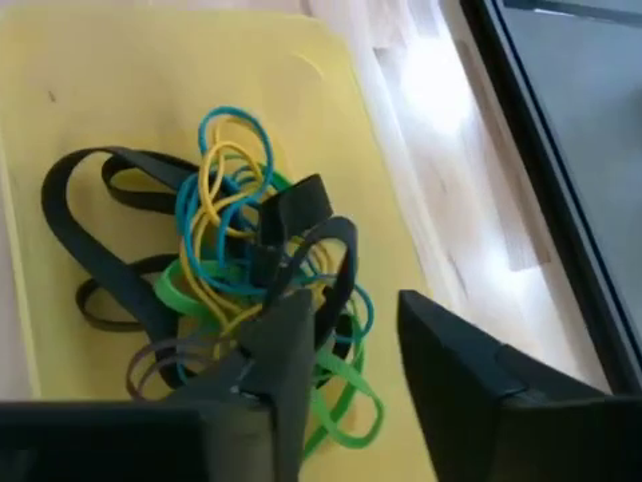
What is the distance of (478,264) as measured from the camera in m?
0.263

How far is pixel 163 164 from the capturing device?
176 millimetres

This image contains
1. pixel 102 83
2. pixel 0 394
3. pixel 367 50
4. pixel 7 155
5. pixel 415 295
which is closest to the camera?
pixel 415 295

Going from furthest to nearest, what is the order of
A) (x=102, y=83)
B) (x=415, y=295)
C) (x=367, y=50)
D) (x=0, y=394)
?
(x=367, y=50), (x=102, y=83), (x=0, y=394), (x=415, y=295)

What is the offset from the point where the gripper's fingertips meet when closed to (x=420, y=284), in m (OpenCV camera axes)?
(0.044, 0.006, 0.132)

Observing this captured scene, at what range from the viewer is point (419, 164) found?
0.877ft

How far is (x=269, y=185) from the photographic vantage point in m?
0.194

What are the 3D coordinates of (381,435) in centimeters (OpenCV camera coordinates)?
(2.9, 9.1, 20.4)

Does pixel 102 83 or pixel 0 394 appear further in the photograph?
pixel 102 83

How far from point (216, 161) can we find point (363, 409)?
0.129 metres

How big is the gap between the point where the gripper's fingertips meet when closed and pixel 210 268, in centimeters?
7.8

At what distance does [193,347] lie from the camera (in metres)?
0.160

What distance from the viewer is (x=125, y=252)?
7.27 inches

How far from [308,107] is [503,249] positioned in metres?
0.150

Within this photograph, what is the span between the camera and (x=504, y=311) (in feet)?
0.855

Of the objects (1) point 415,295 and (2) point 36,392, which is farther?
(2) point 36,392

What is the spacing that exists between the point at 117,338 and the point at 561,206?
0.276 m

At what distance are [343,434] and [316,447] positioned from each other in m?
0.013

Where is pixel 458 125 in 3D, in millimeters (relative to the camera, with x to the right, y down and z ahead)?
(92, -78, 290)

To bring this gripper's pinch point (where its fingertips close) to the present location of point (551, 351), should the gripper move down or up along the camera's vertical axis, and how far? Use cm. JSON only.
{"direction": "down", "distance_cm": 5.0}

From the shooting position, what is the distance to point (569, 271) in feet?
0.948

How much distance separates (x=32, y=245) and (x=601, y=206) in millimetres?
1969

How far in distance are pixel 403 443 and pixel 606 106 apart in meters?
2.252

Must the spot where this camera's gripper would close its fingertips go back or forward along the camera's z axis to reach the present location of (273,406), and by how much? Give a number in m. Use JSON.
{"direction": "back", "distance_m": 0.055}

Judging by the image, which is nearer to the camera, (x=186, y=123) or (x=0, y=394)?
(x=0, y=394)

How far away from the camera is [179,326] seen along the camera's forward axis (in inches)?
6.41

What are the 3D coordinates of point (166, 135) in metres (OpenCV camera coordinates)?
(-0.074, -0.050, 0.208)
